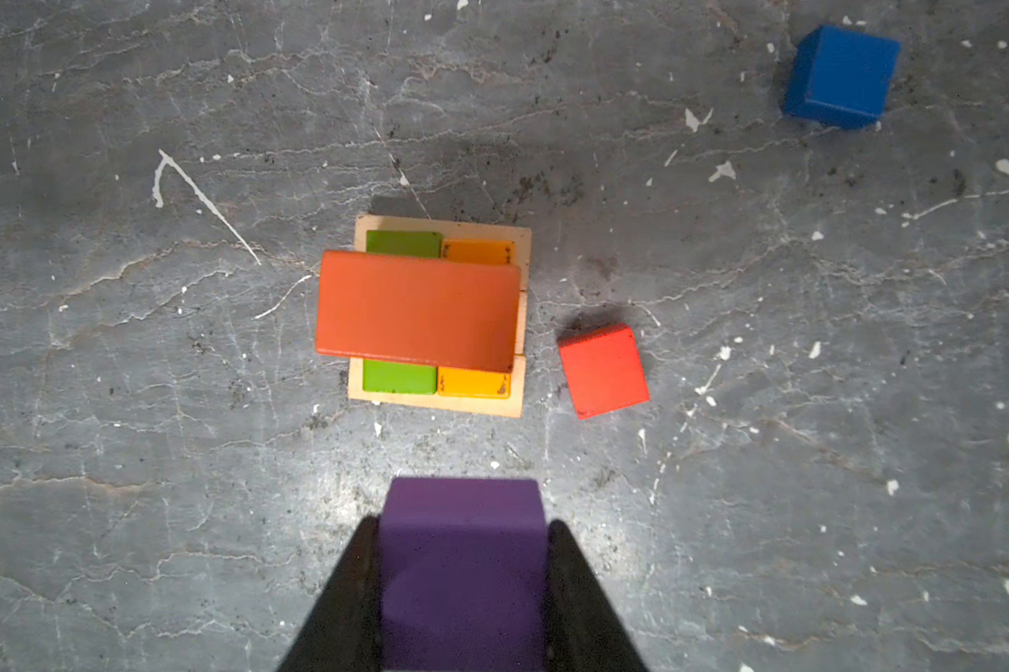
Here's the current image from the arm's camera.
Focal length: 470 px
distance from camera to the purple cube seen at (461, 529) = 3 in
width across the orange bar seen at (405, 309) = 1 in
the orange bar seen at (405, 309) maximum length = 2 in
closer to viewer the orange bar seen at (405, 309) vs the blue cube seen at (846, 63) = the orange bar
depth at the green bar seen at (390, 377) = 7 in
